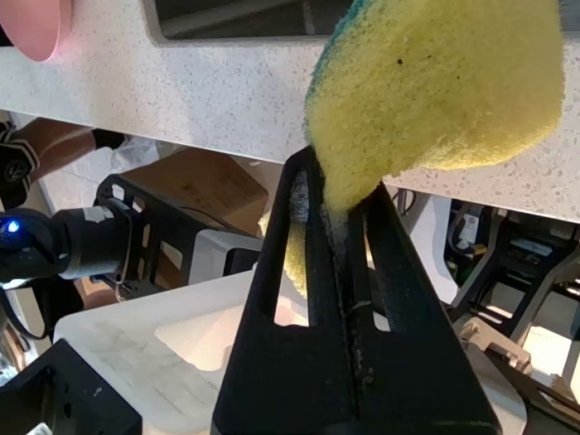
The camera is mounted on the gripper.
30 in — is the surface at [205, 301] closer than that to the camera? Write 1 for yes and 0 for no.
1
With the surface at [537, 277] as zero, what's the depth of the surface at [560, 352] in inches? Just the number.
6.5
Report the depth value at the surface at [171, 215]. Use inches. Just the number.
25.1
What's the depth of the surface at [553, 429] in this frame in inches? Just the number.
14.8
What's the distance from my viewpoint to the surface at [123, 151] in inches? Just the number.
92.7
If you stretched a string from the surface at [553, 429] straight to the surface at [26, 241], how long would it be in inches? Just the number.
20.9
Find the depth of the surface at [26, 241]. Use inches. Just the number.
23.0
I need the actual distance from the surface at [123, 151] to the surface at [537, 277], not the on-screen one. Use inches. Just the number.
73.4
